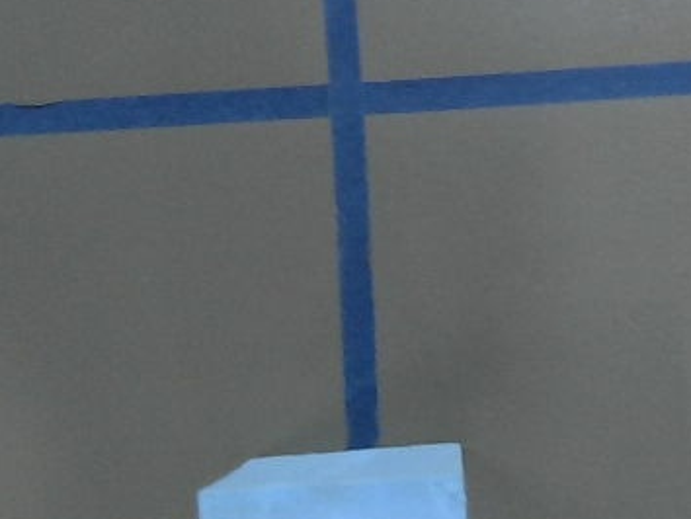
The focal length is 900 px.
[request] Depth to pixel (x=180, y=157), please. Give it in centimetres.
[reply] 27.4 centimetres
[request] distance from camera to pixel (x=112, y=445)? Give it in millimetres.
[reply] 269 millimetres
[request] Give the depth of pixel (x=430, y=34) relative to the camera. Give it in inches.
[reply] 10.5 inches
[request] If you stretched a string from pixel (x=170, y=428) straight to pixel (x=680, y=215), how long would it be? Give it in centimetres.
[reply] 16.1 centimetres
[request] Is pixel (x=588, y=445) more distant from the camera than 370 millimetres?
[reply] no
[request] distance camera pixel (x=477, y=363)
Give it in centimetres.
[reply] 25.9 centimetres
